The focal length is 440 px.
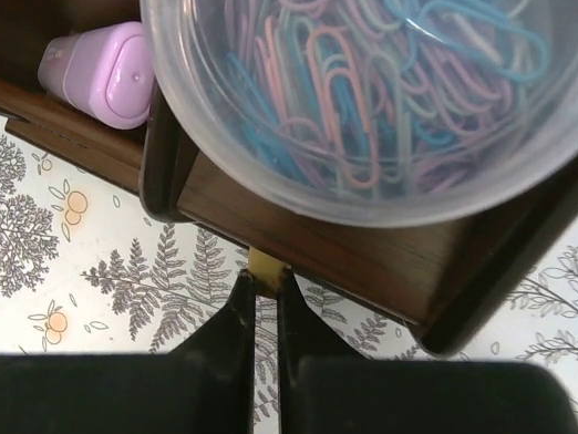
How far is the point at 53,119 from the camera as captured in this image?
0.147 meters

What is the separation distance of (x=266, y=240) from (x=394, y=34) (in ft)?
0.182

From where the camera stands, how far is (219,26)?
0.070 metres

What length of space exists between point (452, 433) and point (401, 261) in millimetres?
74

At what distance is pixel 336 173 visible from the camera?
0.073 meters

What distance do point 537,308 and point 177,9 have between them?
0.593ft

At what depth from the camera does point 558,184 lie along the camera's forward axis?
0.265 feet

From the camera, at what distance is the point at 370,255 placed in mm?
104

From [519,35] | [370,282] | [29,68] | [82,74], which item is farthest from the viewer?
[29,68]

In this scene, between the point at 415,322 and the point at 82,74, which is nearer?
the point at 415,322

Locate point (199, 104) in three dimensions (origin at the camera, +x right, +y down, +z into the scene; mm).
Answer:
(-15, -18, 71)

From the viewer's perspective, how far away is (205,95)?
0.071 metres

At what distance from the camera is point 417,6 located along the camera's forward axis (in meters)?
0.068

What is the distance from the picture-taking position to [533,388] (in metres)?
0.034

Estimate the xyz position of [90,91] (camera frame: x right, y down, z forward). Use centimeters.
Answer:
(-5.6, -3.6, 12.1)

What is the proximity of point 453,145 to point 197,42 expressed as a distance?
4.4cm

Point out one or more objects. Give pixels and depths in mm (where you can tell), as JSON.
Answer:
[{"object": "thin tan block", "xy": [265, 265]}, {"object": "wooden organiser", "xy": [361, 247], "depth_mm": 103}]

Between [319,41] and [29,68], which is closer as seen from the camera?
[319,41]
